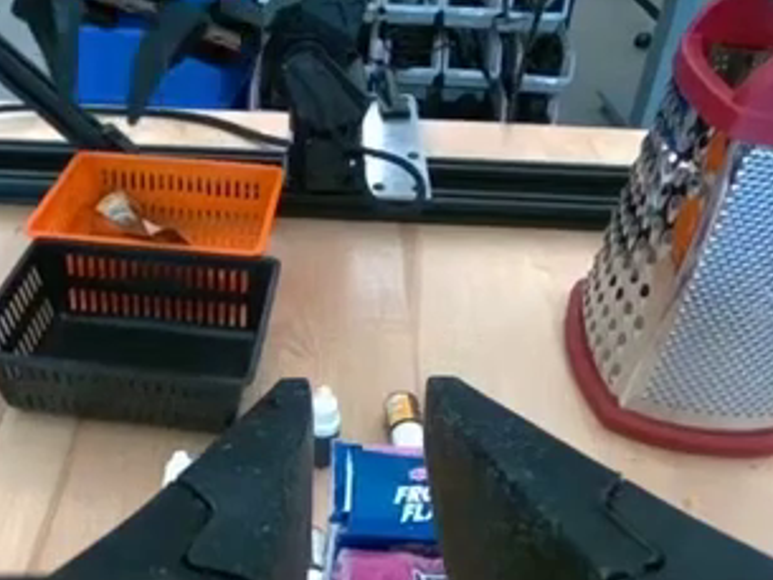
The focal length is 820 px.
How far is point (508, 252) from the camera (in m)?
0.61
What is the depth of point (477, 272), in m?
0.59
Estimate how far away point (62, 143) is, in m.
0.69
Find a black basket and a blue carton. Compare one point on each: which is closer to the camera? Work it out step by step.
Black basket: pixel (115, 338), depth ≈ 51.6 cm
Blue carton: pixel (378, 479), depth ≈ 26.8 cm
Comparison: 26.8 < 51.6
Answer: blue carton
